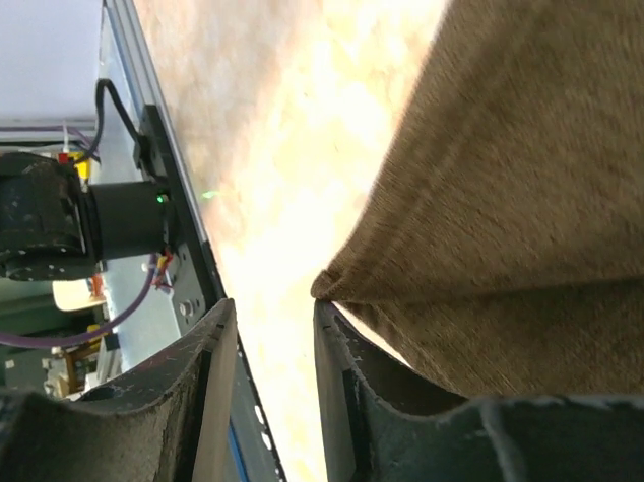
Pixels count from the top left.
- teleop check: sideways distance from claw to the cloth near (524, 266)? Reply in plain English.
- Laterally, the cloth near (524, 266) lies away from the gripper tips by 6.3 centimeters to the right.
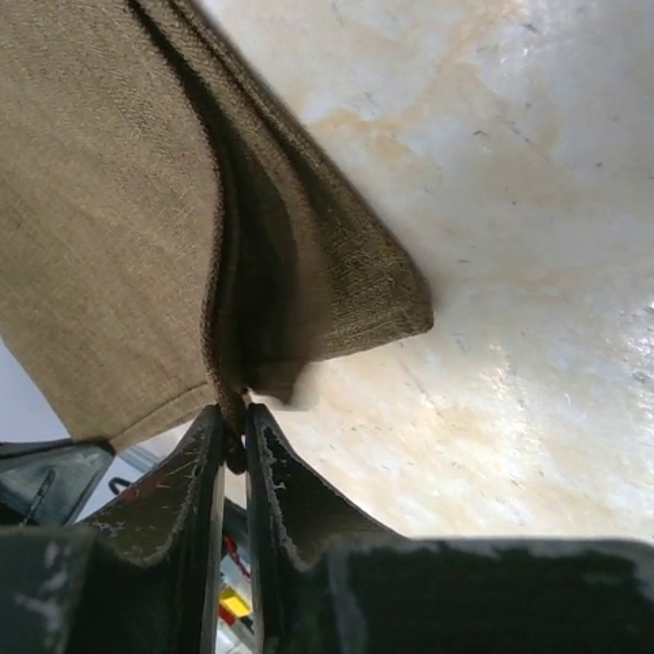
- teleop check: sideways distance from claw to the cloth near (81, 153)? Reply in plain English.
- Laterally, the cloth near (81, 153) lies away from the gripper tips by 5.2 centimeters to the left.
